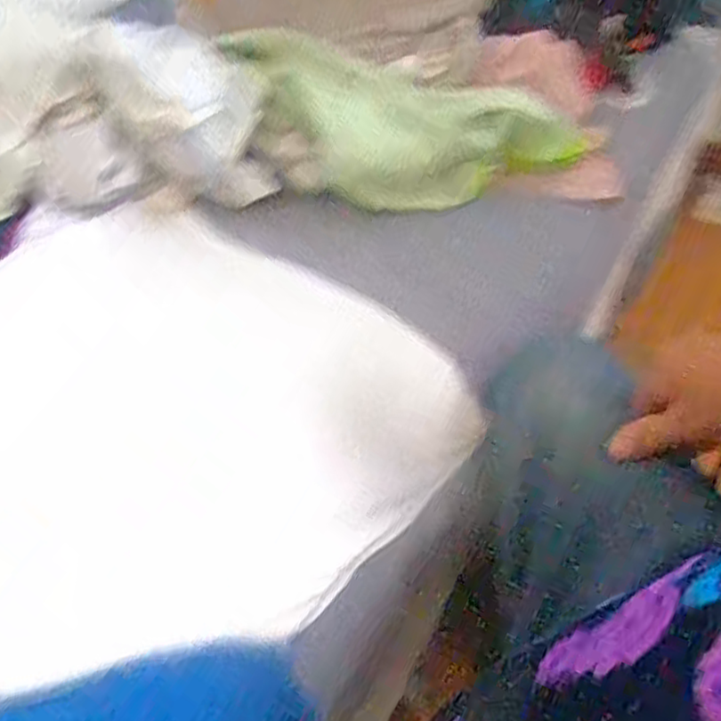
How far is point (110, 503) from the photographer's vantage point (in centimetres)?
67.3

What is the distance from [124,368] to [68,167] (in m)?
0.205

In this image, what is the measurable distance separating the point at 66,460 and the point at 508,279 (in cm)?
46.9

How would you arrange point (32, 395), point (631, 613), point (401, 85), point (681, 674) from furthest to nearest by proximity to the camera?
point (401, 85)
point (32, 395)
point (631, 613)
point (681, 674)

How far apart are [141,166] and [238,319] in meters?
0.183

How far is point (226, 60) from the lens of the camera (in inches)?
28.44

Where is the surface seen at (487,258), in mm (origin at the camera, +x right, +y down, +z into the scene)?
(128, -103, 705)

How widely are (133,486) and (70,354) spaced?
0.474 feet

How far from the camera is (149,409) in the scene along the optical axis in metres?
0.697

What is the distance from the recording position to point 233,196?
0.714 m

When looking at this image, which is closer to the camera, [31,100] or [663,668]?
[663,668]

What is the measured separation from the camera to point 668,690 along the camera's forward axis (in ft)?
0.723

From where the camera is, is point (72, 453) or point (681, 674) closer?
point (681, 674)

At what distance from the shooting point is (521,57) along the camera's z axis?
86.4 cm

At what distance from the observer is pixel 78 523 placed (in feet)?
2.163

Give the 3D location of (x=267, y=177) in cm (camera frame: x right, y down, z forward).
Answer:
(-9.8, -19.2, 73.3)

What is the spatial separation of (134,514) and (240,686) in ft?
1.031

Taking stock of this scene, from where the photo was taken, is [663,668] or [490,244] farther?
[490,244]

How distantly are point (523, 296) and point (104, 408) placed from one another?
43.5 centimetres

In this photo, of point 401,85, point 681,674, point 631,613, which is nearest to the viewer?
point 681,674

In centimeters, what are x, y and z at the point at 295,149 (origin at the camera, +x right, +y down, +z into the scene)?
(-6.8, -22.2, 73.6)

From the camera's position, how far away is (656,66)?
0.718 metres

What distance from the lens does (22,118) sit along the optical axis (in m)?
0.664
